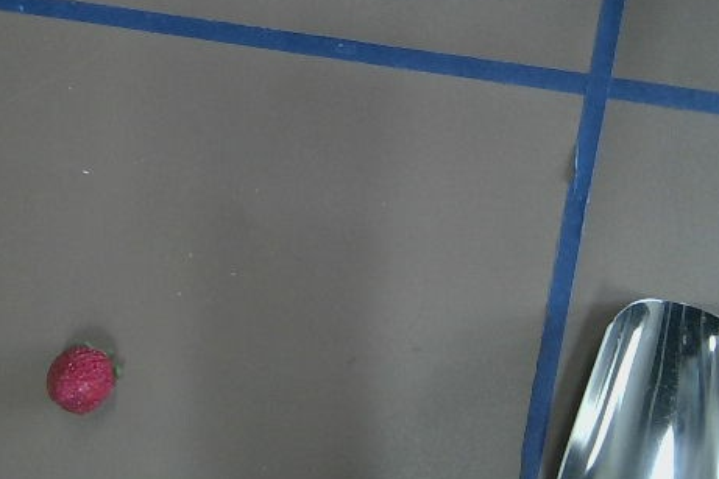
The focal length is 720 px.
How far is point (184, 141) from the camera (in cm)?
35.8
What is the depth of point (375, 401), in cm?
35.2
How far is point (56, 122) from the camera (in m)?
0.365
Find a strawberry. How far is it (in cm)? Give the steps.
Pixel: (81, 378)
Edges: (59, 355), (103, 399)
Span in the image = √((103 - 59)² + (399 - 355)²) = 62 px
Physical span ≈ 3.0 cm
Distance from the camera = focal length · physical span / span in the image = 720 · 3.0 / 62 = 34.8 cm
